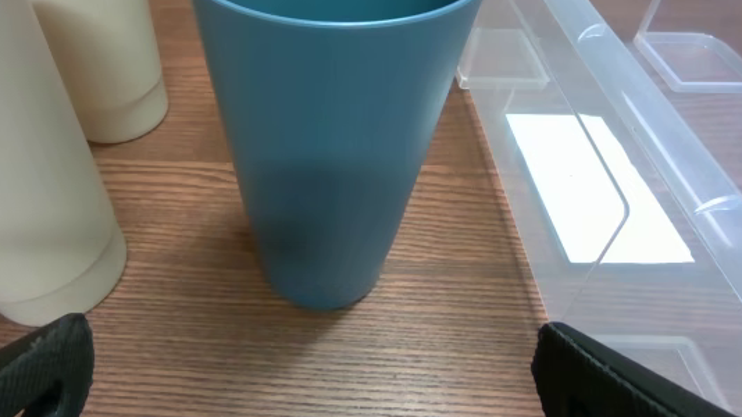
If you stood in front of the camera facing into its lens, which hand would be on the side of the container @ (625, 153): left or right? Left
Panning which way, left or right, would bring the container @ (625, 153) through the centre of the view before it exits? Right
